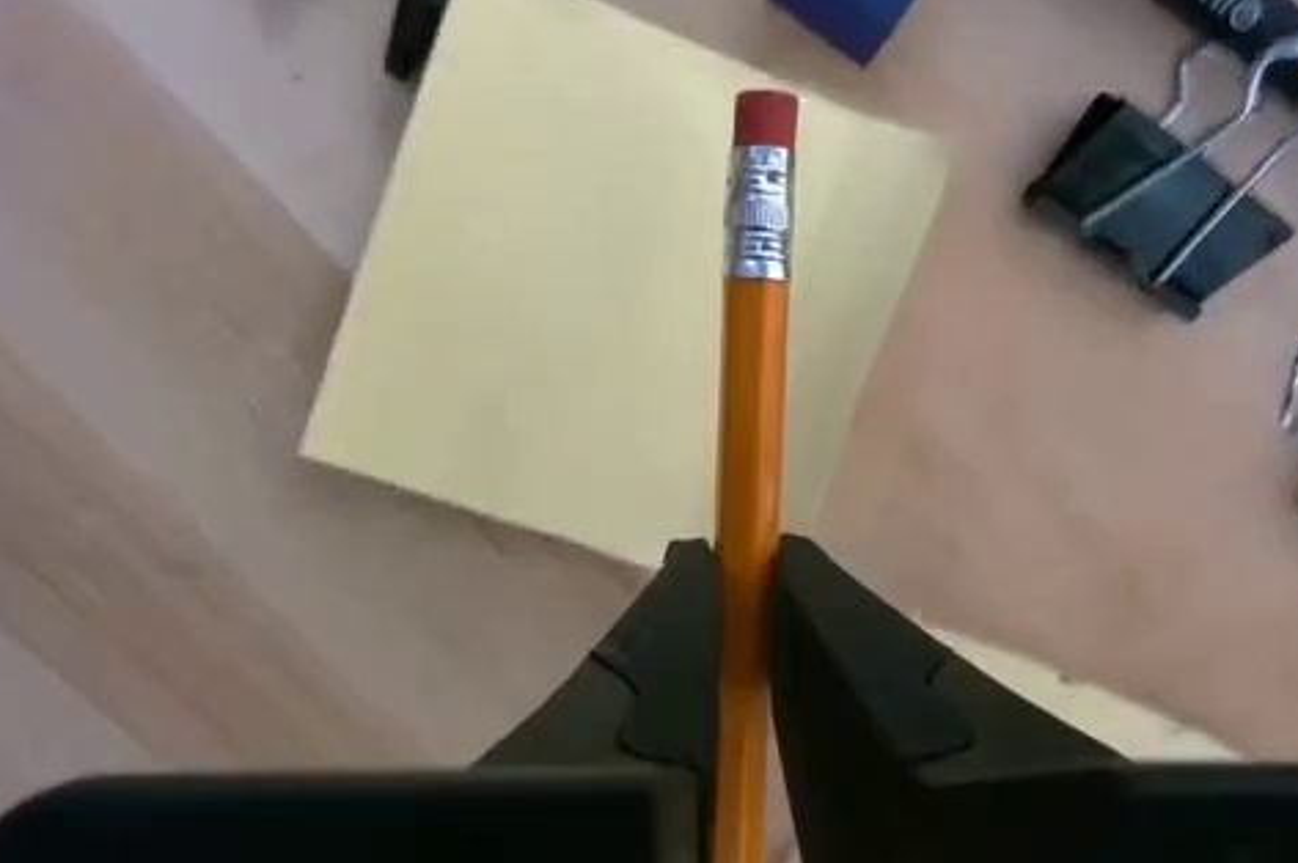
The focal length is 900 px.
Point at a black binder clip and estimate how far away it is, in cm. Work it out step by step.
Pixel: (1134, 191)
Opposite edges: (1120, 262), (1292, 37)
Size in the image = sqrt((1292 - 1120)^2 + (262 - 37)^2) = 283 px
Physical size: about 4.4 cm
Distance = focal length * physical size / size in the image = 900 * 4.4 / 283 = 14.0 cm
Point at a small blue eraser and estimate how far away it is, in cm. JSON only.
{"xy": [859, 12], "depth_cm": 13.1}
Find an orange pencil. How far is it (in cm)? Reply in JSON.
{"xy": [763, 196], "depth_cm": 9.4}
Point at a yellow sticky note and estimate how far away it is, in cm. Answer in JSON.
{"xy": [518, 391], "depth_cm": 13.5}
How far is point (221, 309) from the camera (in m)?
0.132
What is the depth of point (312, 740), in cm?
13.8
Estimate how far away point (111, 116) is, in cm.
12.9
